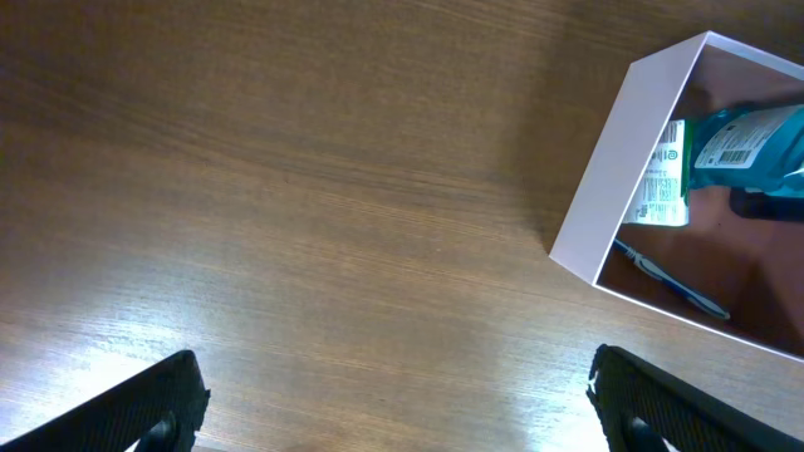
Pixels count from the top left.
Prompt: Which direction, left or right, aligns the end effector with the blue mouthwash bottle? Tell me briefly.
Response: Right, that's it.

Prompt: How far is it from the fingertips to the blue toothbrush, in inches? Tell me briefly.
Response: Around 14.8 in, I'd say.

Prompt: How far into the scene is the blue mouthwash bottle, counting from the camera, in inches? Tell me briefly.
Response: Roughly 11.7 in from the viewpoint.

